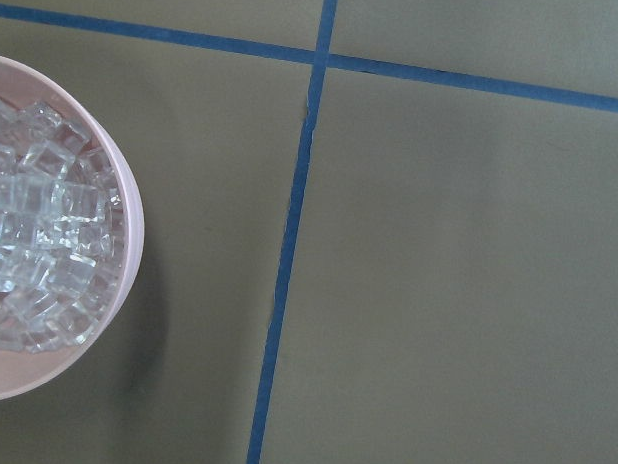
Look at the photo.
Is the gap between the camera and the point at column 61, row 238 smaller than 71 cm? yes
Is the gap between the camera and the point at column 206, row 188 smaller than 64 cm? yes
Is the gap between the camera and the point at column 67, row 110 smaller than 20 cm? no
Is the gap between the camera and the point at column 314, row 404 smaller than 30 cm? no
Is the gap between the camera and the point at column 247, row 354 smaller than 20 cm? no
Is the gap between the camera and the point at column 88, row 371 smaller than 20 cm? no
